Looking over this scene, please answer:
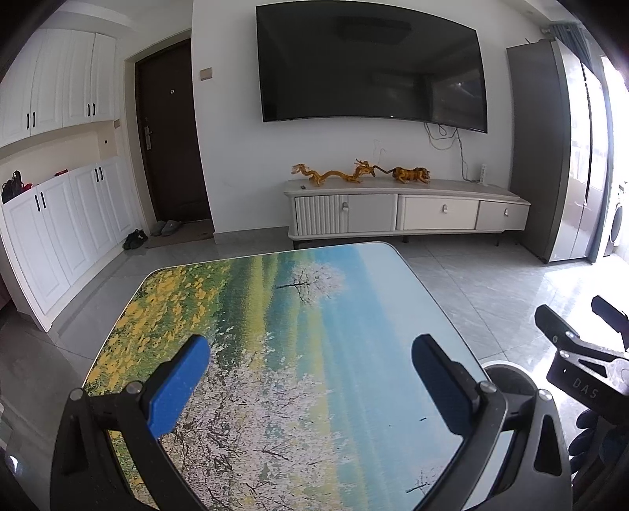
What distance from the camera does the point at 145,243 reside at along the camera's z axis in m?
1.95

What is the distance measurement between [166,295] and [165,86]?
2.41m

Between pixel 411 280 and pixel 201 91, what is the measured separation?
5.496ft

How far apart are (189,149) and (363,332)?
2304mm

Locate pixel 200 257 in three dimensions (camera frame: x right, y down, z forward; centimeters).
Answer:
(-78.8, -5.6, 158.7)

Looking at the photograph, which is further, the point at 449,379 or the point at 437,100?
the point at 437,100

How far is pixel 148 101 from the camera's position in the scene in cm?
159.5

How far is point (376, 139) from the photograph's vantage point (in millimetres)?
1355

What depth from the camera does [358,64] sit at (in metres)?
1.05

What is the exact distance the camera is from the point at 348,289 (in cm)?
40.3

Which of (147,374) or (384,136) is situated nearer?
(147,374)

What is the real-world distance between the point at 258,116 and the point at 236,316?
4.516ft

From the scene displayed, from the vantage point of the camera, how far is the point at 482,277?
3.732ft

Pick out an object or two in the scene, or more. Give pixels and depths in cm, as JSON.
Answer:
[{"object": "dark door", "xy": [169, 138], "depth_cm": 181.0}, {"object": "table", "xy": [275, 315], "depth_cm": 36.1}]

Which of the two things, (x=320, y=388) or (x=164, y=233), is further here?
(x=164, y=233)

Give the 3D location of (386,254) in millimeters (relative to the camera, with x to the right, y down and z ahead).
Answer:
(157, -21, 490)

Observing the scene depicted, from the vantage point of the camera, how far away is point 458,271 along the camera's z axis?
120.6cm

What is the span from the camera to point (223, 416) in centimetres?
21.6
